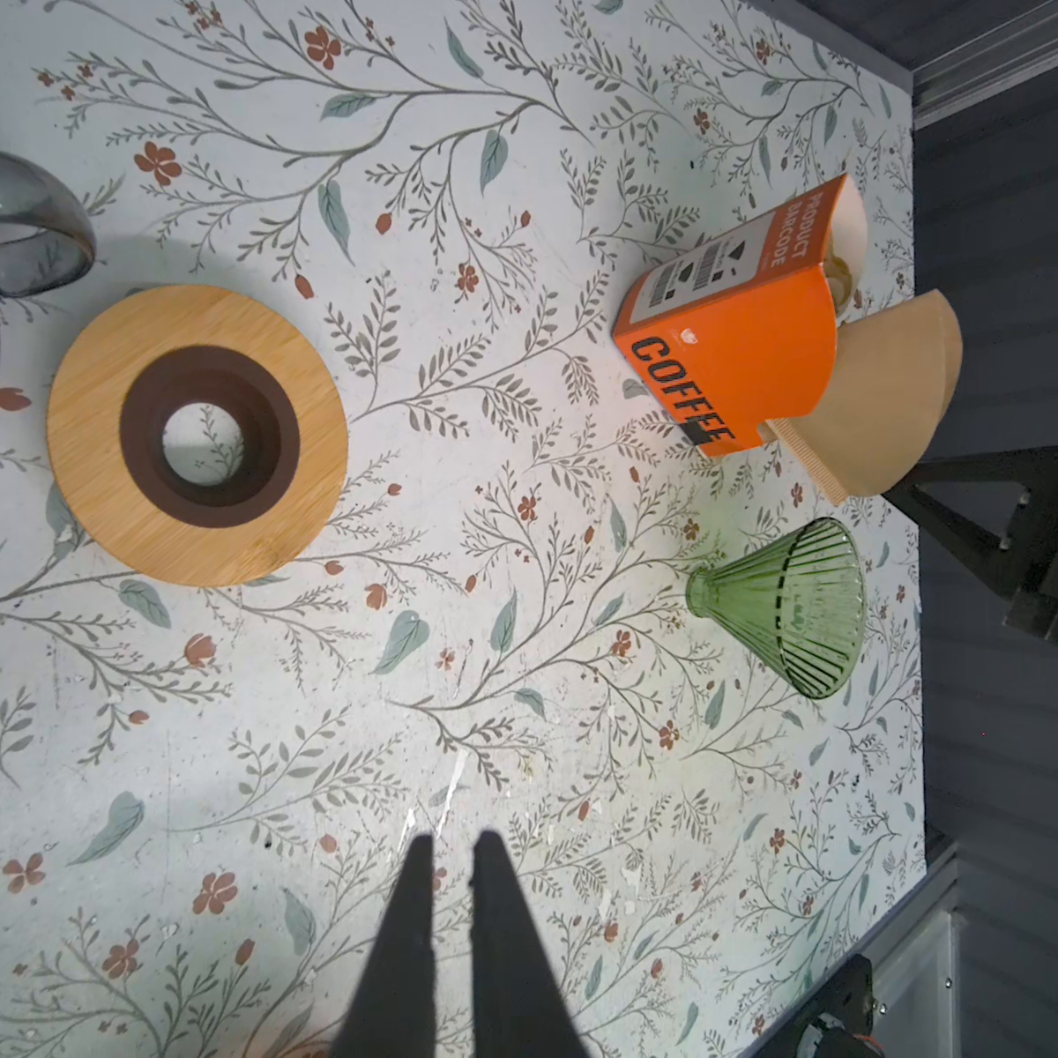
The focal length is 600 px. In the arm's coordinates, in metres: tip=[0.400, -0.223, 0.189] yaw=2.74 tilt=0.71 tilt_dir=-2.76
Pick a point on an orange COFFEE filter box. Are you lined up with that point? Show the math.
Orange COFFEE filter box: pixel (726, 321)
Going straight down, the gripper lands at: (223, 671)
Offset right in the picture ≈ 0.225 m
Offset up in the picture ≈ 0.151 m
Picture right, in the arm's axes = (cos(yaw), sin(yaw)) = (cos(2.74), sin(2.74)) = (-0.920, 0.391)
Picture up, in the arm's axes = (-sin(yaw), cos(yaw)) = (-0.391, -0.920)
Move = offset right × picture right + offset up × picture up = 0.225 × (-0.920, 0.391) + 0.151 × (-0.391, -0.920) = (-0.266, -0.051) m
Target = tip + move = (0.400, -0.223) + (-0.266, -0.051) = (0.134, -0.274) m
Length of the move = √((-0.266)² + (-0.051)²) = 0.271 m
Lined up (within 0.02 m)? 0.271 ≥ 0.02, so no
